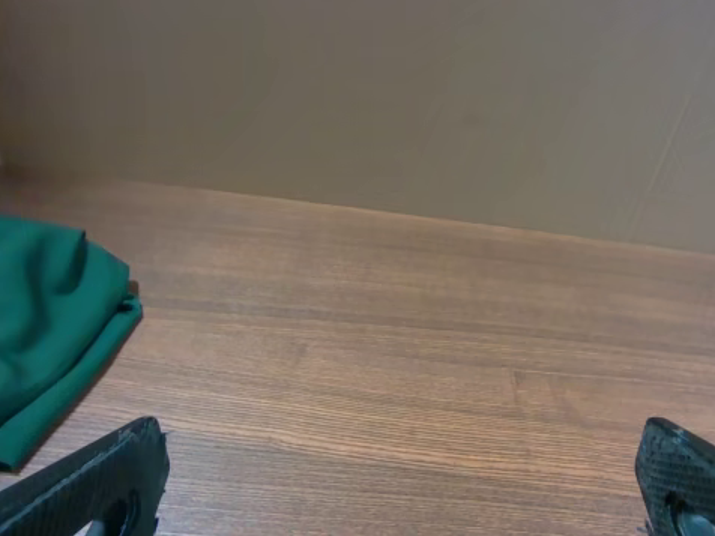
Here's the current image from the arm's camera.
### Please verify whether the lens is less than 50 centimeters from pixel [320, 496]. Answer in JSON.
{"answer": true}

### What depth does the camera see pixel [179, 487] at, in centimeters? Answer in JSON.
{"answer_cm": 27.6}

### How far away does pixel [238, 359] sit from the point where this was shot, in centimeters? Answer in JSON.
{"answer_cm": 36.9}

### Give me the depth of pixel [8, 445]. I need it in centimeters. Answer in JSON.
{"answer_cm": 28.3}

